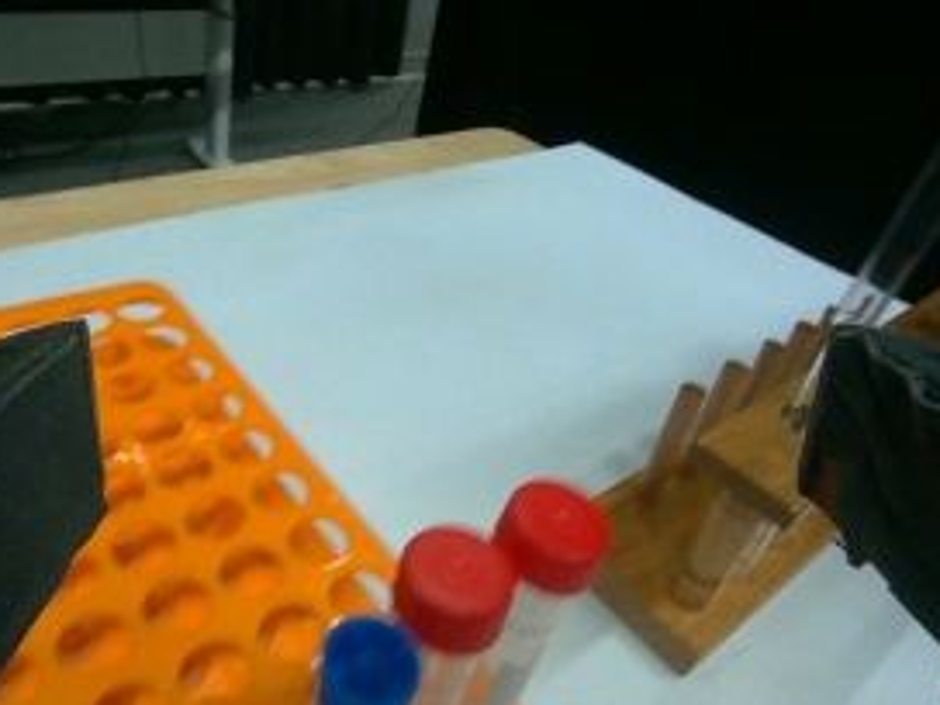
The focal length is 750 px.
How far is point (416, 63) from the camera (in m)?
2.819
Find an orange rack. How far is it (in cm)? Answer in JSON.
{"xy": [229, 558], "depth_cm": 21.4}
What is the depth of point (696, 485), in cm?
31.5
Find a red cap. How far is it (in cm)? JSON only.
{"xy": [454, 578], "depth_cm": 12.6}
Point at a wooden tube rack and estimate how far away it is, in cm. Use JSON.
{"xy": [724, 533], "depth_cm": 24.5}
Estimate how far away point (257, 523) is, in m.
0.225
